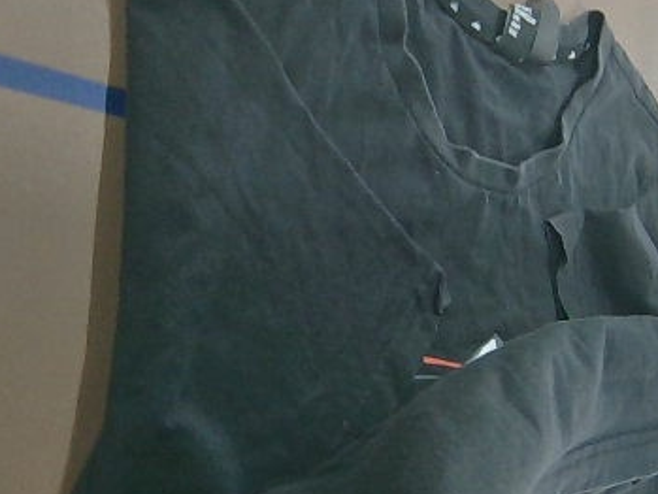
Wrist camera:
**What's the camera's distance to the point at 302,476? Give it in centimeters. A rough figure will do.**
37cm.

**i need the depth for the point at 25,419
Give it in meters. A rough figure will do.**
Close to 0.29m.

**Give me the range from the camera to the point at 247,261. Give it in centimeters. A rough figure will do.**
35cm.

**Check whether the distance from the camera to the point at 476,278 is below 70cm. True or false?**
True.

